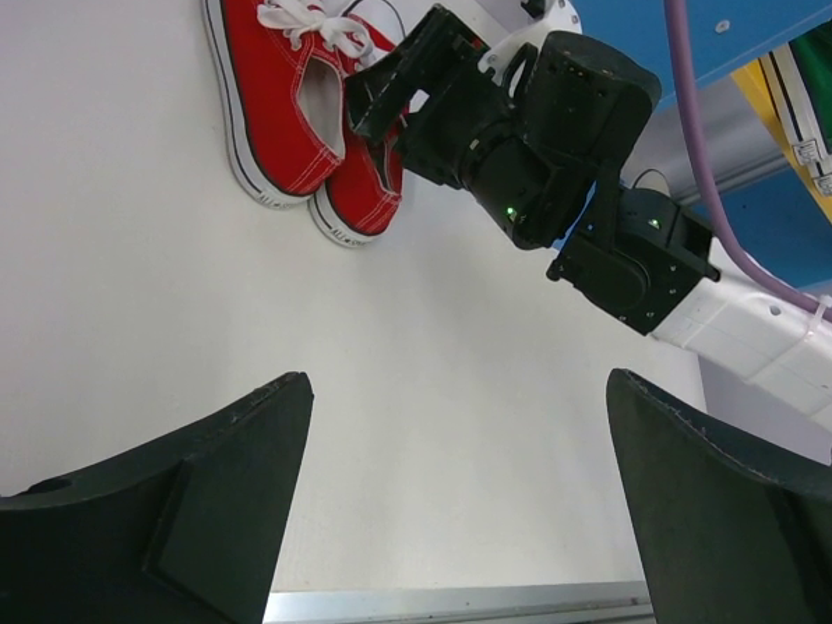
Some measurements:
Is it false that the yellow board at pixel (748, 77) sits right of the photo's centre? no
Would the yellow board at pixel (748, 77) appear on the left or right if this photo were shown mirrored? left
